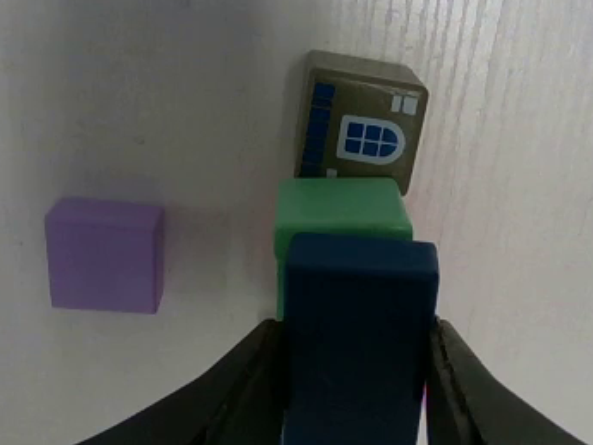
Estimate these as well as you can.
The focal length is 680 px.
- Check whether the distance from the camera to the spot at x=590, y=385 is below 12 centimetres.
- No.
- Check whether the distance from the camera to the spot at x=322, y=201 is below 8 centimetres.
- No.
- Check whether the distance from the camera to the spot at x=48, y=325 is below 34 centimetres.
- Yes.
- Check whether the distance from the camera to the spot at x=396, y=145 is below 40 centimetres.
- Yes.
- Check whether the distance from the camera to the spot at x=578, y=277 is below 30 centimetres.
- Yes.
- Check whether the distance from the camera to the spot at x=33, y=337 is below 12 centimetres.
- No.
